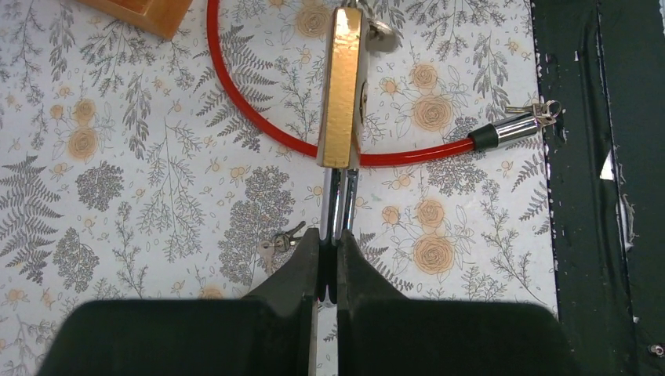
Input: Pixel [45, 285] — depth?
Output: 388 millimeters
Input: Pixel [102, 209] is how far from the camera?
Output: 390 millimeters
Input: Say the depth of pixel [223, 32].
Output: 398 millimeters
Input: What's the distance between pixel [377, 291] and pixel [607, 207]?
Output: 349 millimeters
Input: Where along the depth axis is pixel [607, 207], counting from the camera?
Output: 321 millimeters
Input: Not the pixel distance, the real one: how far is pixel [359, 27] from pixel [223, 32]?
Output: 354 millimeters
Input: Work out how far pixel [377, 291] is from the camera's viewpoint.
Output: 80 millimeters
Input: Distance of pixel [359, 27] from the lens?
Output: 104 millimeters
